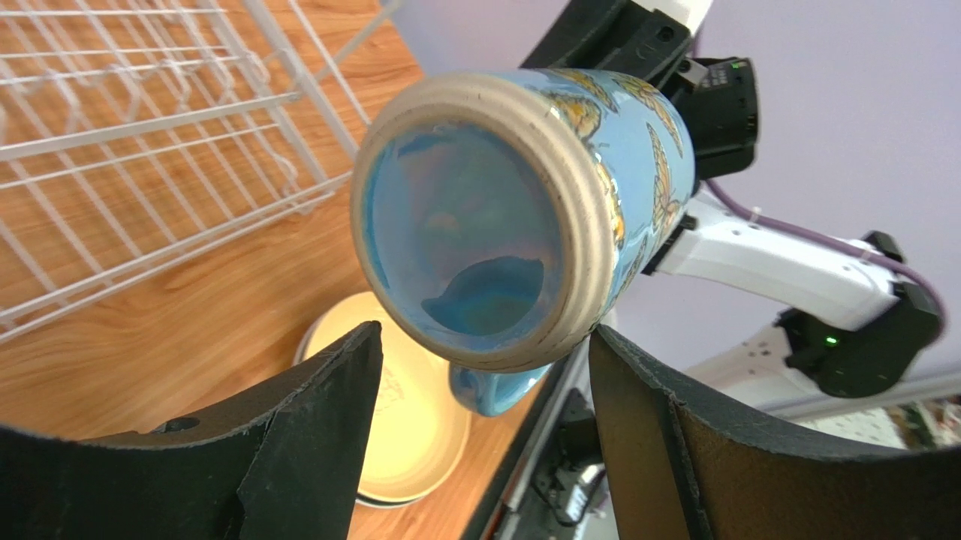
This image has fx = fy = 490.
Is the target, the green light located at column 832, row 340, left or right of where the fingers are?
The green light located at column 832, row 340? right.
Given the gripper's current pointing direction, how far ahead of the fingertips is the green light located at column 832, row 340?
Close to 14.3 centimetres.
